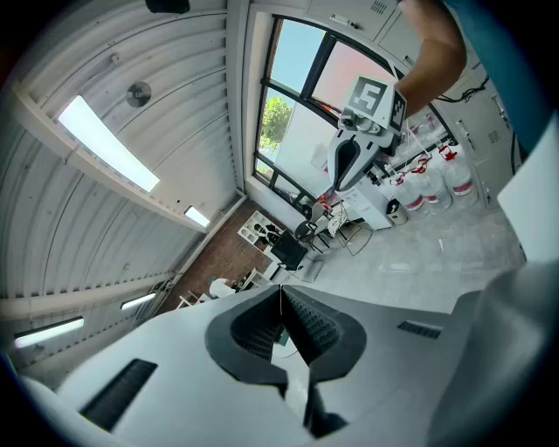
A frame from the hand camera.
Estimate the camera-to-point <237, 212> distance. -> Around 5.35 m.
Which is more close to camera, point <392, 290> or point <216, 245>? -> Point <392, 290>.
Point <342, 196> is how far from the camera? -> Around 1.94 m.
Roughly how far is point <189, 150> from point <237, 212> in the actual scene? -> Around 3.55 m.
